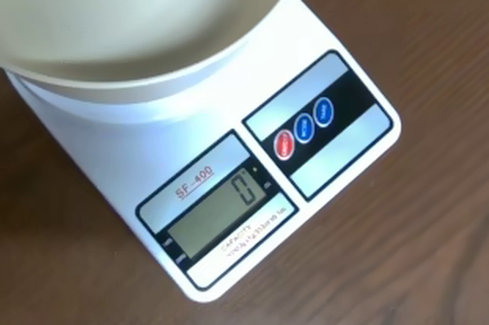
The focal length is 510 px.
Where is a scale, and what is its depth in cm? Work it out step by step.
Pixel: (217, 162)
Edge pixels: (104, 194), (317, 18)
Span in pixels = √((317 − 104)² + (194 − 18)²) = 276 px
Physical span ≈ 15.0 cm
Distance from the camera = focal length × physical span ÷ span in pixels = 510 × 15.0 ÷ 276 = 27.7 cm
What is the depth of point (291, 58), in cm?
27.6
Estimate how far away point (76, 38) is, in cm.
25.1
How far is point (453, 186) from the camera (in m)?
0.290
